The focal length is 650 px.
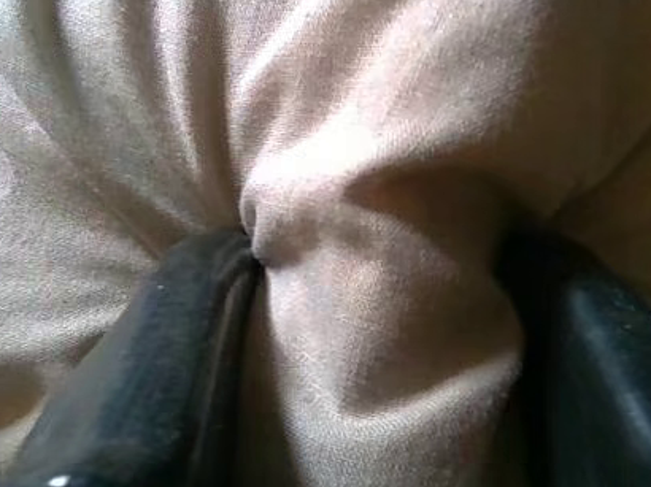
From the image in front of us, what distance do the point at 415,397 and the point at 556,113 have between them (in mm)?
33

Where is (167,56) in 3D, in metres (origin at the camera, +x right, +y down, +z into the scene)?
(-0.021, -0.025, 0.085)

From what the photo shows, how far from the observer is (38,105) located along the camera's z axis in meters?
0.091

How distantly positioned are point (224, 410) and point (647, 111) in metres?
0.062

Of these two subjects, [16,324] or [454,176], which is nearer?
[454,176]

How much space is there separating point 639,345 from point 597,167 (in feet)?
0.088

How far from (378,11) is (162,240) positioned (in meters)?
0.049

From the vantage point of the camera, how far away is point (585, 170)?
7.6 centimetres

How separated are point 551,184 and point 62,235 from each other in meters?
0.074

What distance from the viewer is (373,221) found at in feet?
0.222

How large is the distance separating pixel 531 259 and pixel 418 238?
1.8 centimetres

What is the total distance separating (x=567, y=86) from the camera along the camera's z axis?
64mm

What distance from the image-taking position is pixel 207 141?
8.6cm

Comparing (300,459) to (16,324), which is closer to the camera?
(300,459)

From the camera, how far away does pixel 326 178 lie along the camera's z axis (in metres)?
0.070

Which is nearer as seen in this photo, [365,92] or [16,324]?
[365,92]

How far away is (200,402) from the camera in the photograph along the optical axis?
0.197ft

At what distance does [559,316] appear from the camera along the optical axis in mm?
68

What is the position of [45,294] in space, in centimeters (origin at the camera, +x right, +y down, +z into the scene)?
(-4.4, 0.8, 10.3)

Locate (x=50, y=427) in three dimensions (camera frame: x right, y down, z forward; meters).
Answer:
(-0.025, 0.017, 0.059)

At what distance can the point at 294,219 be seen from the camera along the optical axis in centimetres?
7.4
